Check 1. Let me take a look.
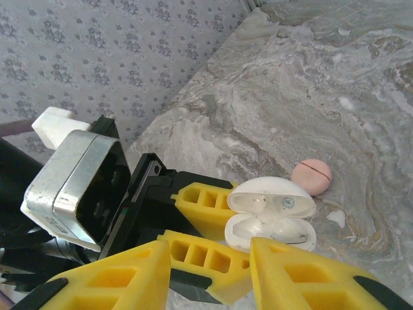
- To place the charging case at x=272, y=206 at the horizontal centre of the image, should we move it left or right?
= left
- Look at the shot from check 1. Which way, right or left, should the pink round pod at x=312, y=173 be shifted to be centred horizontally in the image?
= left
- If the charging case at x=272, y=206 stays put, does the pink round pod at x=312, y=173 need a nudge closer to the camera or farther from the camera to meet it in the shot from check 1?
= closer
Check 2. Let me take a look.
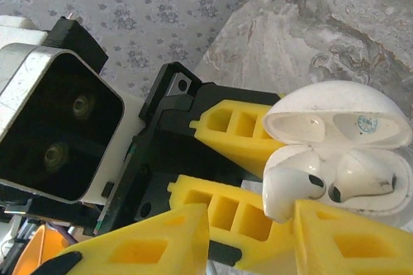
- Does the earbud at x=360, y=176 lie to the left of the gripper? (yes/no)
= No
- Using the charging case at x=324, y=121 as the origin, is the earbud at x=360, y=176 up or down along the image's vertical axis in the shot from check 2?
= down
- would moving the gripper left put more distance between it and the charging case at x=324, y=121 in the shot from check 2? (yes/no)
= Yes
